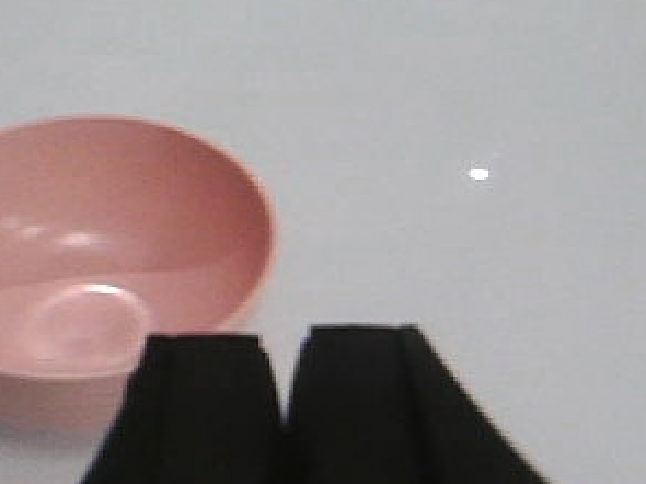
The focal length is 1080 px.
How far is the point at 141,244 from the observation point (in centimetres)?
41.4

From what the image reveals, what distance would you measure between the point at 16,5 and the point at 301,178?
21.2 centimetres

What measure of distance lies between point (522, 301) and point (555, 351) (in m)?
0.03

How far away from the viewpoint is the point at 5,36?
0.56 meters

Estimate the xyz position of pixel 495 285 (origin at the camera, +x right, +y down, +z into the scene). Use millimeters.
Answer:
(71, 17, 457)

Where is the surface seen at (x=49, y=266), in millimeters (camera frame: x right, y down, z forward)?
(-101, 9, 398)

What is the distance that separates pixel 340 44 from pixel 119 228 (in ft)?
0.72

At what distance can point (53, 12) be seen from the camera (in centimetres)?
58.5

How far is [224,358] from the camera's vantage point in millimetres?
105

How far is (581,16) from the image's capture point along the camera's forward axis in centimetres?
64.3

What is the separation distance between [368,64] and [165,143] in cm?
19.1

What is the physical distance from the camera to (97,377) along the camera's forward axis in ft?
1.04

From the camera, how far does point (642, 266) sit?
47.8 cm

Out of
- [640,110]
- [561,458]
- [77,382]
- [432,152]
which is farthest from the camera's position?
[640,110]

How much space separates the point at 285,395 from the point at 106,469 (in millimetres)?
317

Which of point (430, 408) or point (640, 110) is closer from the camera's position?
point (430, 408)

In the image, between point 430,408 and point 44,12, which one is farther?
point 44,12

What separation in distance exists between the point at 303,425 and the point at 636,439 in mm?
331

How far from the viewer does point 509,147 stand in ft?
1.75

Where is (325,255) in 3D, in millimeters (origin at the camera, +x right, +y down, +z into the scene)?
(1, 5, 458)

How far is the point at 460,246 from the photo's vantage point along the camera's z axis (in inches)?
18.65

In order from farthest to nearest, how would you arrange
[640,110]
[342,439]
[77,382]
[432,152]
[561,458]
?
1. [640,110]
2. [432,152]
3. [561,458]
4. [77,382]
5. [342,439]
